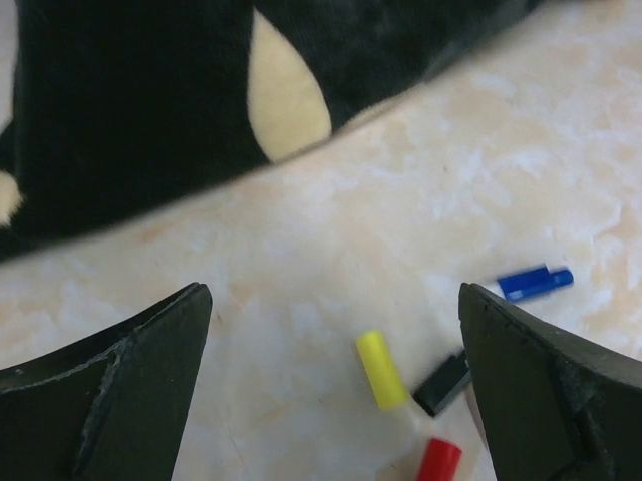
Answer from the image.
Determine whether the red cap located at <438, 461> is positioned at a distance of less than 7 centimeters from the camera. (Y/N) N
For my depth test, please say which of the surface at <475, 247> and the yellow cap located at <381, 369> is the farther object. The surface at <475, 247>
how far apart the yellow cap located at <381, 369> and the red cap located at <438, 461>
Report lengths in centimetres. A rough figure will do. Approx. 4 centimeters
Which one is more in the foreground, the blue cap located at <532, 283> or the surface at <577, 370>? The surface at <577, 370>
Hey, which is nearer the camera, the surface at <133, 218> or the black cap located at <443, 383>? The black cap located at <443, 383>
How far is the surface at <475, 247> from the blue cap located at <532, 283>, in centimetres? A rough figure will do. Approx. 3 centimeters
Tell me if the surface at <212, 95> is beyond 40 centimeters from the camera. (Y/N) N
